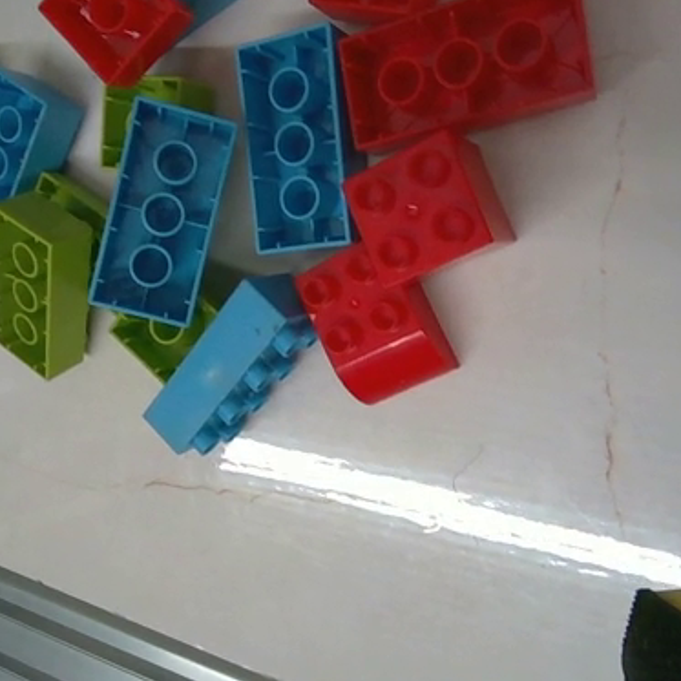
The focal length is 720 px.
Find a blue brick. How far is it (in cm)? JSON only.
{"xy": [178, 152], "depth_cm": 21.9}
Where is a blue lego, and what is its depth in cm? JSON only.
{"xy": [24, 130], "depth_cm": 26.4}
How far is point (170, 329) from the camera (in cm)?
24.8
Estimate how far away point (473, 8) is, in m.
0.188
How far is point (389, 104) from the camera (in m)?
0.202
